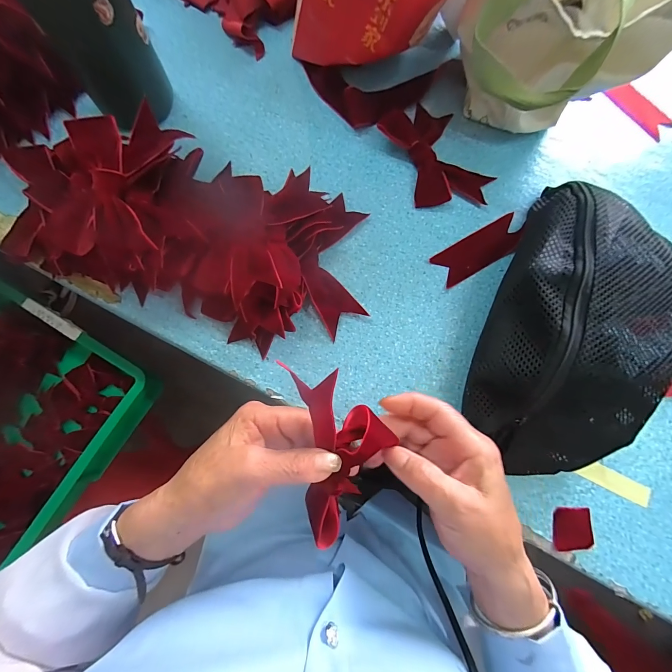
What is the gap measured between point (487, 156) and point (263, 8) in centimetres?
32.3

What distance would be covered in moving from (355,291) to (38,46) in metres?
0.395

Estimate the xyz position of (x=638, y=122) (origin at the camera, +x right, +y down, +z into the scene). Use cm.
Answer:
(36.5, -25.8, 38.8)

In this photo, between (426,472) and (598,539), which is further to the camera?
(598,539)

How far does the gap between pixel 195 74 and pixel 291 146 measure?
0.503 feet

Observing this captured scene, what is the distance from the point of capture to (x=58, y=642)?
0.204 m

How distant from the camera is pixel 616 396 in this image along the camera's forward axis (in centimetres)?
25.5

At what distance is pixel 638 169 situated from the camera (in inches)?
14.68

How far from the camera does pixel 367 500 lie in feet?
1.343

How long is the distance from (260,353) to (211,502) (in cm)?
14.3

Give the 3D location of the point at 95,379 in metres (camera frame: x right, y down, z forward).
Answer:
(-0.390, 0.070, 0.520)

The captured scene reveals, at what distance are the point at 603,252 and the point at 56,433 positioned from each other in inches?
28.93

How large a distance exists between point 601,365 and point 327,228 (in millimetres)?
249

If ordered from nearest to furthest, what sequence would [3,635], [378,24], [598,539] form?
1. [3,635]
2. [598,539]
3. [378,24]

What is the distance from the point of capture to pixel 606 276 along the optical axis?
0.246 metres

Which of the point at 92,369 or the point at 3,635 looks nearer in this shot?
the point at 3,635

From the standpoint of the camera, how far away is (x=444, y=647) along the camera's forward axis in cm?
22.2

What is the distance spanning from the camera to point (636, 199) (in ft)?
1.196

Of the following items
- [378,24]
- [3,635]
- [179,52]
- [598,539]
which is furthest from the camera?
[179,52]

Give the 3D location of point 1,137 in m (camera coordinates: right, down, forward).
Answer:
(-0.354, -0.210, 0.340)

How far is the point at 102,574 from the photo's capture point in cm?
20.8

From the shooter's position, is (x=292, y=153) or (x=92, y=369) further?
(x=92, y=369)

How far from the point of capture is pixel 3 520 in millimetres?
480
